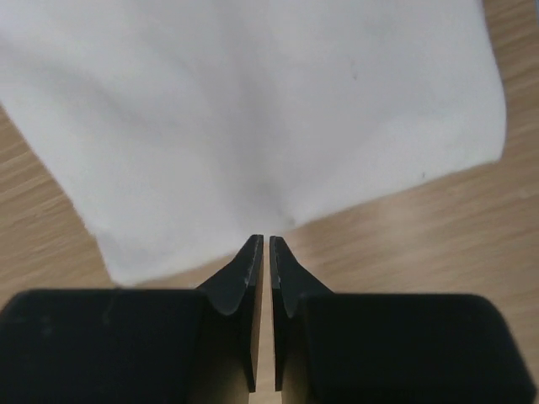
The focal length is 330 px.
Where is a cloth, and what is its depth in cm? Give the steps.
Pixel: (197, 125)
Edges: (28, 142), (503, 142)
Apparent span = 503 - 28 = 475 px
Actual span ≈ 30.9 cm
Depth = focal length * actual span / apparent span = 330 * 30.9 / 475 = 21.5 cm
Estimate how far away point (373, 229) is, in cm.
22.4
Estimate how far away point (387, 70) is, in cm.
19.2
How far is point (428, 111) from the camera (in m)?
0.197
